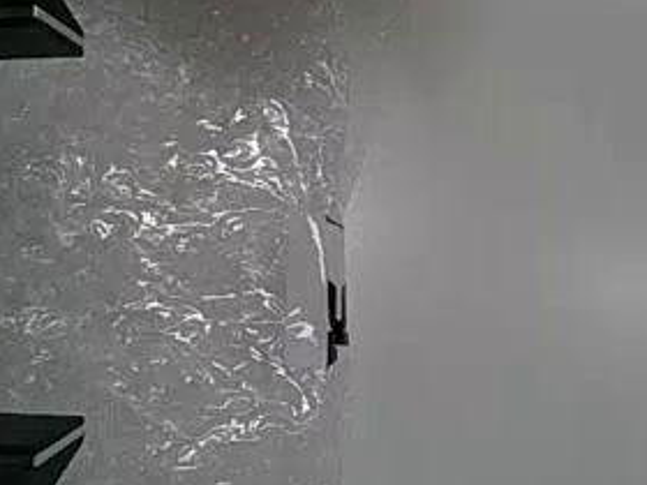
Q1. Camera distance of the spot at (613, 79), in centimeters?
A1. 30.9 cm.

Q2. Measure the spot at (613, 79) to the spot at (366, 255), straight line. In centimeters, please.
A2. 20.8 cm.

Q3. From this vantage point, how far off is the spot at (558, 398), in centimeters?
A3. 25.3 cm.

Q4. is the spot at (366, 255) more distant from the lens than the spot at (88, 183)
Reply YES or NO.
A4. YES.

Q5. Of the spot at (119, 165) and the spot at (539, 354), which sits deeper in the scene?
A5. The spot at (539, 354).

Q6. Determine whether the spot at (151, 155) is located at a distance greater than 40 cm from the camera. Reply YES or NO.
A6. NO.

